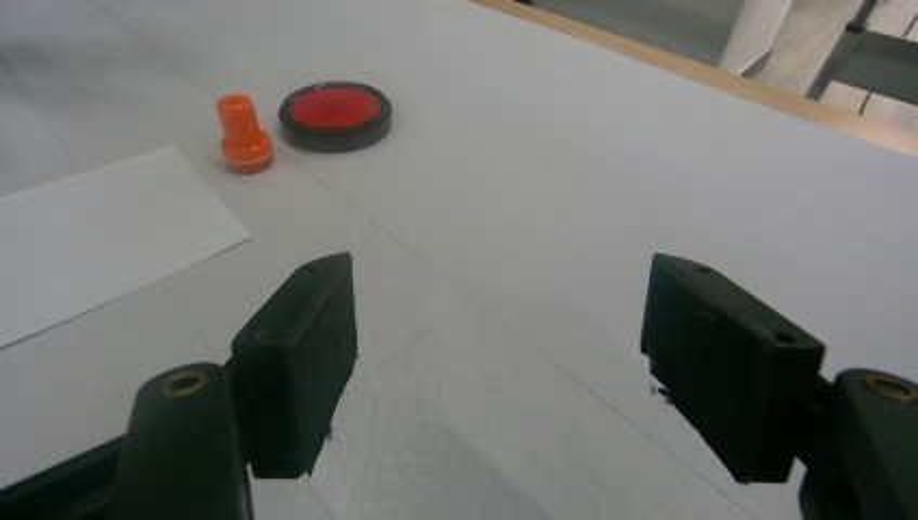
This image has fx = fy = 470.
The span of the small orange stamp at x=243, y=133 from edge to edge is 21 millimeters.
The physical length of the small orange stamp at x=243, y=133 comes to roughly 41 millimeters.
